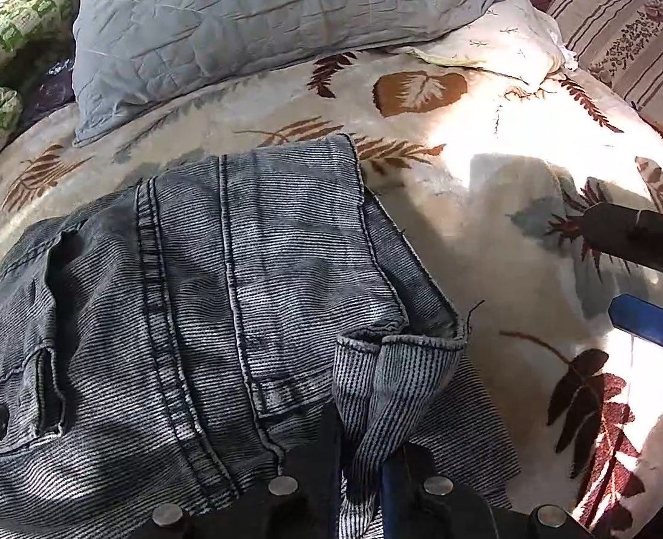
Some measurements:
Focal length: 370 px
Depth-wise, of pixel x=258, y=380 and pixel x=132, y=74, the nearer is pixel x=258, y=380.
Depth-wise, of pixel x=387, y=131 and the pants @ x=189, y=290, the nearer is the pants @ x=189, y=290.
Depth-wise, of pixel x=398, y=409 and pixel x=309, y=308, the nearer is pixel x=398, y=409.
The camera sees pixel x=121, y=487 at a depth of 98 millimeters.
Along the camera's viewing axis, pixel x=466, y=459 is 113 millimeters out.
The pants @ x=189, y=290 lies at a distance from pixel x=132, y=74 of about 400 millimeters.
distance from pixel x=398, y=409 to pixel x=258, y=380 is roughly 54 millimeters
